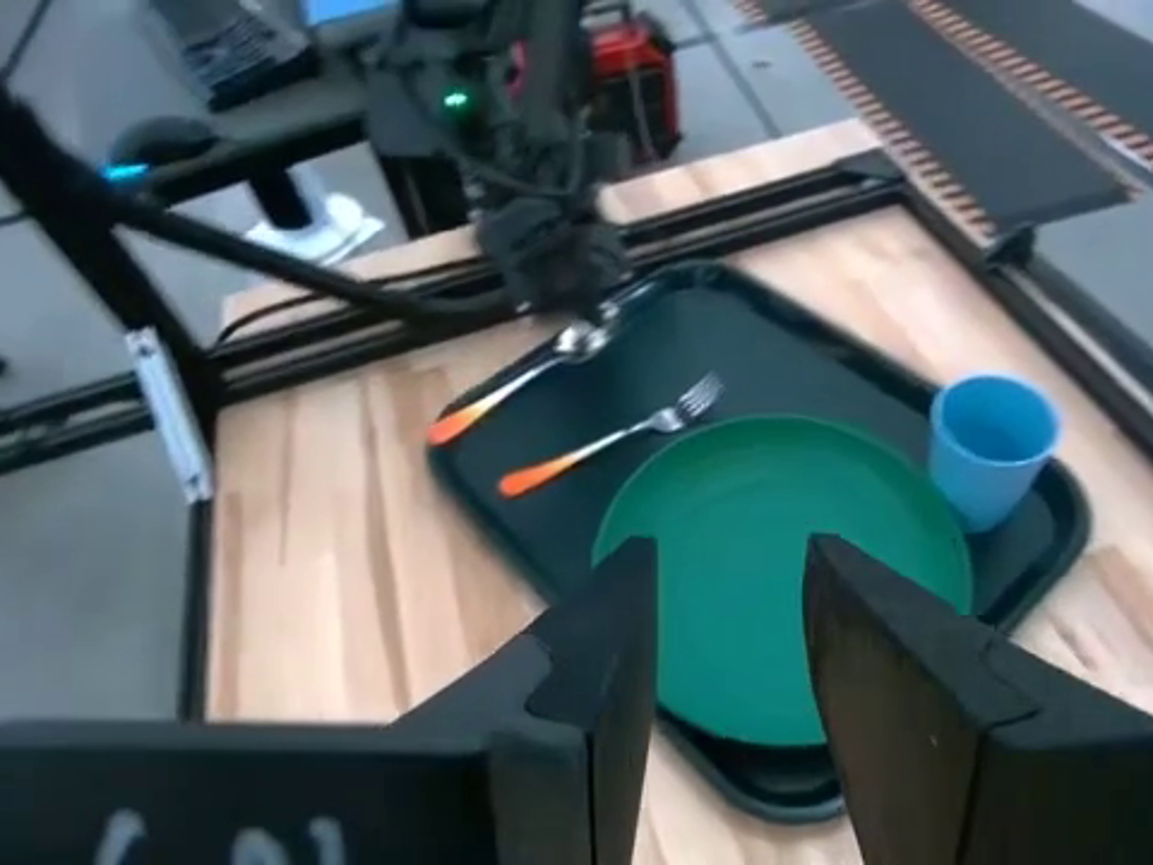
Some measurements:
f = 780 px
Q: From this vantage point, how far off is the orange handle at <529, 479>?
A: Approx. 65.2 centimeters
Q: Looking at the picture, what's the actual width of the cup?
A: Approx. 7.7 centimeters
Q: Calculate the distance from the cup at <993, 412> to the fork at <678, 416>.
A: Approx. 25.5 centimeters
